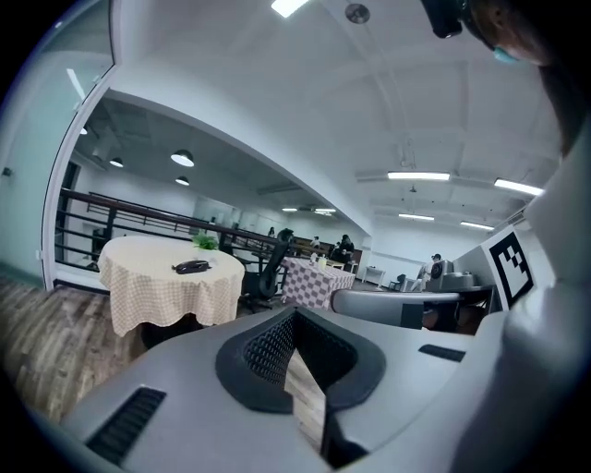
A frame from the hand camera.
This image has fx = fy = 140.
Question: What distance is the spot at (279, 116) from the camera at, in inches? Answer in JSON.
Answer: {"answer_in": 75}

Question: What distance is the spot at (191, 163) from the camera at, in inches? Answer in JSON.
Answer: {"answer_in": 94}

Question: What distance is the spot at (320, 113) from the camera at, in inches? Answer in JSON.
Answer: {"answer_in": 83}

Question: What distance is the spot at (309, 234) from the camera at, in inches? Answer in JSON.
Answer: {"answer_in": 243}

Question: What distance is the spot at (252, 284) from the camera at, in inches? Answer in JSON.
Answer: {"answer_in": 57}

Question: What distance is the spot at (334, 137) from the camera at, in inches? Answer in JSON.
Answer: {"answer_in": 104}

